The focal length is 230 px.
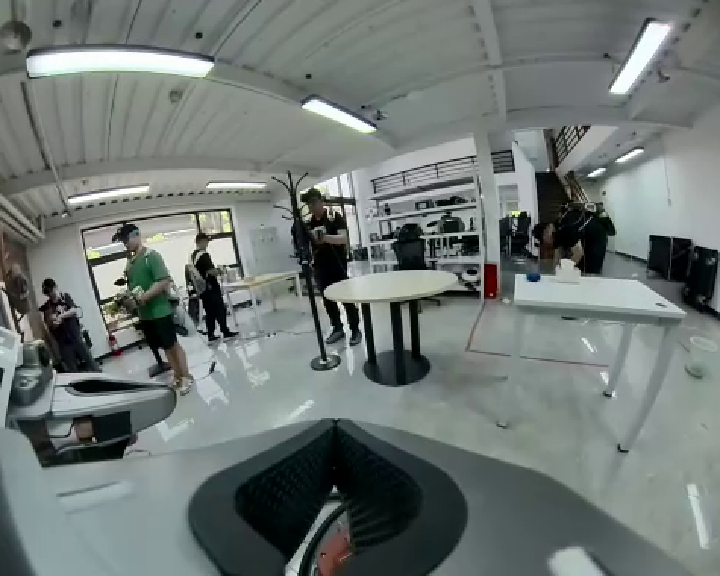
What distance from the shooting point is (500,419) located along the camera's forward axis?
0.96 meters

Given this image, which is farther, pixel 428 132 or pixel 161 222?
pixel 161 222

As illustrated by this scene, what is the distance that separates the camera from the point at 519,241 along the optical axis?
4.53 meters

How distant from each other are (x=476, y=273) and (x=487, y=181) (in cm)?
135.4

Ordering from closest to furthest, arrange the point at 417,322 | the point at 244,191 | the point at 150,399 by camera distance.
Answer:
the point at 150,399 < the point at 417,322 < the point at 244,191

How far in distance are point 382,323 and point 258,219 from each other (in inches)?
157.87

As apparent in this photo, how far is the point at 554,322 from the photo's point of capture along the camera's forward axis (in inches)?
77.23

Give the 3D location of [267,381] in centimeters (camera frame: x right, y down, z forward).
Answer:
(-76.5, 76.4, 170.0)

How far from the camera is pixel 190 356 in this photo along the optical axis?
2.38 metres

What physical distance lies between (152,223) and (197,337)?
2.77 metres

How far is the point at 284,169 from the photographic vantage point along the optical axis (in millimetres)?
3788

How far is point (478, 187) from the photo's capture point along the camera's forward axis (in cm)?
274.7

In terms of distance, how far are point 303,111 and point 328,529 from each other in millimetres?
3431

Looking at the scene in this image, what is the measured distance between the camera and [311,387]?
156.5cm

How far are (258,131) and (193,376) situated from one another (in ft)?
9.79

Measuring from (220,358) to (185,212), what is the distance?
377.3cm

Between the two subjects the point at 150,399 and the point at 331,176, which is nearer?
the point at 150,399

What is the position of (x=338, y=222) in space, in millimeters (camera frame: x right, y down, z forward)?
(-190, -609, 2088)

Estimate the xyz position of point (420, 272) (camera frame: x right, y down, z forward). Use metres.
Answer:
(0.465, -0.126, 1.752)

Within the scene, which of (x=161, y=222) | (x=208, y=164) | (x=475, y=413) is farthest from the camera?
(x=161, y=222)

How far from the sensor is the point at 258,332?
2917mm

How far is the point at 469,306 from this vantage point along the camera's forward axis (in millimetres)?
2744

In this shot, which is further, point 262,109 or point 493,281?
point 493,281
